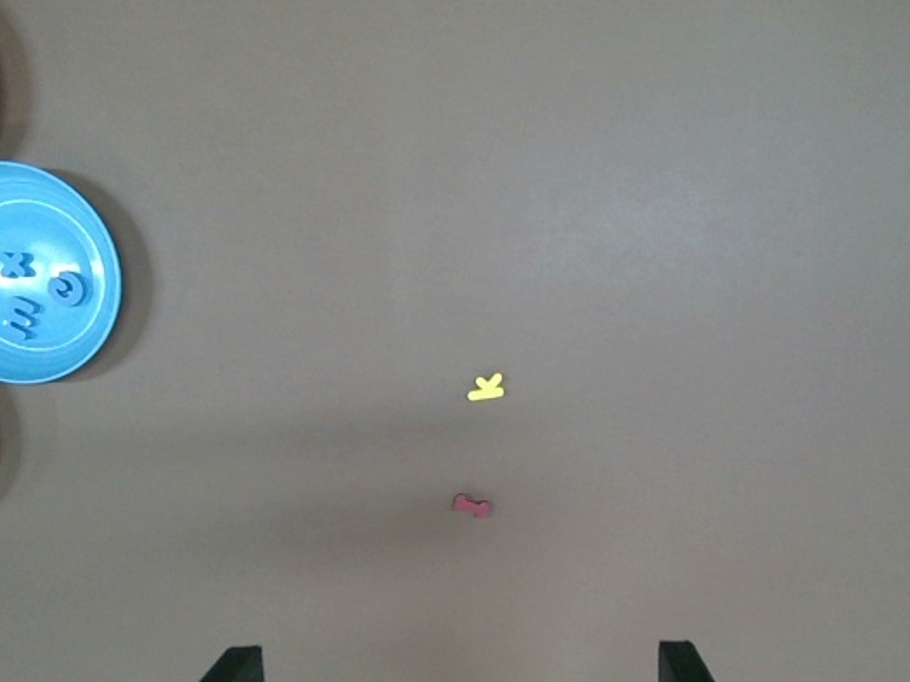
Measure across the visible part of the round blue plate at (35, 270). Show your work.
Actual size ≈ 19.2 cm
Edges: (34, 168), (34, 381)
Size in pixels = 381 - 168 = 213 px
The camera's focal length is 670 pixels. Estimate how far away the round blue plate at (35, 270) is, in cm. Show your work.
Depth = focal length × actual size / size in pixels = 670 × 19.2 / 213 = 60.4 cm
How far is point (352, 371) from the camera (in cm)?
63.5
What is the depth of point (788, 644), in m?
0.668
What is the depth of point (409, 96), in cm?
59.4
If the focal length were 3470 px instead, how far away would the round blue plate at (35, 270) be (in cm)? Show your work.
Depth = focal length × actual size / size in pixels = 3470 × 19.2 / 213 = 312.8 cm
